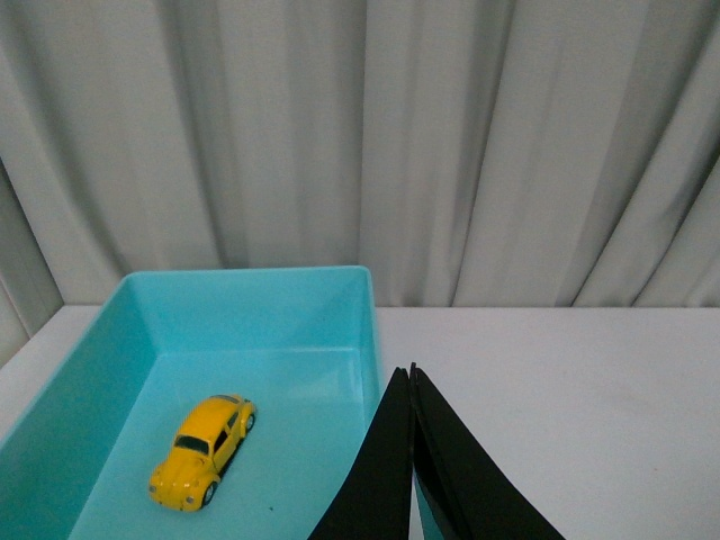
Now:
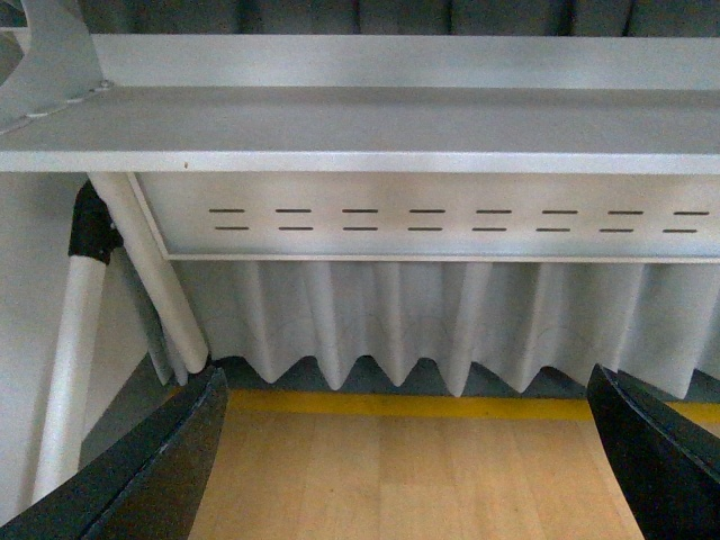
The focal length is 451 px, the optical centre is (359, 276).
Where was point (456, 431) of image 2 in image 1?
hidden
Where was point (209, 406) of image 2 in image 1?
on the gripper
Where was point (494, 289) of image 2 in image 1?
hidden
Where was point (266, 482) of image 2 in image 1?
hidden
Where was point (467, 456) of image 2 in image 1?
hidden
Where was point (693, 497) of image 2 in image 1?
on the gripper
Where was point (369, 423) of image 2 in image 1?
hidden
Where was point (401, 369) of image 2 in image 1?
hidden
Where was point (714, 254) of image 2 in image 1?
out of view
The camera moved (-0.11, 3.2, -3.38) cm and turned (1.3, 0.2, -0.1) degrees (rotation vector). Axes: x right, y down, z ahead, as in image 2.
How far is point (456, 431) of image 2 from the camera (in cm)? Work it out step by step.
Match in image 1: hidden, so can't triangulate
Depth ≈ 79.9 cm
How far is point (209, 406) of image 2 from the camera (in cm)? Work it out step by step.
Match in image 1: it moves with the camera, so can't triangulate
Depth ≈ 9.0 cm
